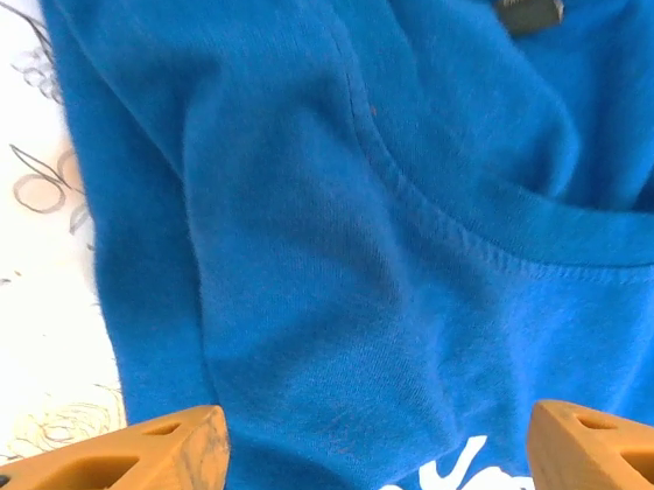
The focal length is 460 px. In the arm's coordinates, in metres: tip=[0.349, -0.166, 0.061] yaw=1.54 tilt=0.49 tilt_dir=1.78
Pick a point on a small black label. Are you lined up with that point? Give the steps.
Small black label: at (529, 7)
Where the gripper would land: (322, 357)
Offset right in the image ≈ 0.063 m
Offset up in the image ≈ 0.085 m
Image right, in the arm's axes = (cos(yaw), sin(yaw)) = (cos(1.54), sin(1.54)) = (0.031, 1.000)
Image up, in the arm's axes = (-sin(yaw), cos(yaw)) = (-1.000, 0.031)
Move = offset right · image right + offset up · image up = 0.063 · (0.031, 1.000) + 0.085 · (-1.000, 0.031) = (-0.083, 0.066) m
New position = tip + move = (0.349, -0.166) + (-0.083, 0.066) = (0.266, -0.100) m
Distance to move = √((-0.083)² + 0.066²) = 0.106 m
Lined up (within 0.02 m)? 0.106 ≥ 0.02, so no
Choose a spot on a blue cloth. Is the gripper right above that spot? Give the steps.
Blue cloth: at (392, 221)
Where the gripper would land: (322, 357)
Offset right in the image ≈ 0.022 m
Offset up in the image ≈ 0.034 m
Image right, in the arm's axes = (cos(yaw), sin(yaw)) = (cos(1.54), sin(1.54)) = (0.031, 1.000)
Image up, in the arm's axes = (-sin(yaw), cos(yaw)) = (-1.000, 0.031)
Move = offset right · image right + offset up · image up = 0.022 · (0.031, 1.000) + 0.034 · (-1.000, 0.031) = (-0.033, 0.023) m
New position = tip + move = (0.349, -0.166) + (-0.033, 0.023) = (0.316, -0.143) m
Distance to move = √((-0.033)² + 0.023²) = 0.040 m
Lined up (within 0.02 m)? 0.040 ≥ 0.02, so no
